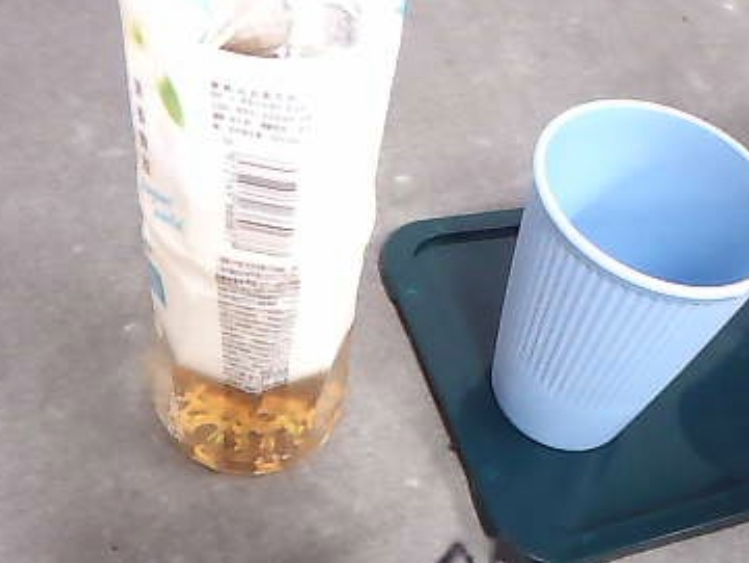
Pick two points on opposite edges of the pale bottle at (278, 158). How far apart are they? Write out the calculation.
Physical size ≈ 5.4 cm
Opposite edges: (135, 158), (378, 158)
Size in the image = 378 − 135 = 243 px
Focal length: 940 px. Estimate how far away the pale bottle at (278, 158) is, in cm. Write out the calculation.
Depth = focal length × physical size ÷ size in the image = 940 × 5.4 ÷ 243 = 20.9 cm
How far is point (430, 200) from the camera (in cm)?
42.1
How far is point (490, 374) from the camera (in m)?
0.364
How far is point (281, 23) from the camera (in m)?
0.189
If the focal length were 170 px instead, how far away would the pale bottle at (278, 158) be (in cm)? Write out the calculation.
Depth = focal length × physical size ÷ size in the image = 170 × 5.4 ÷ 243 = 3.8 cm
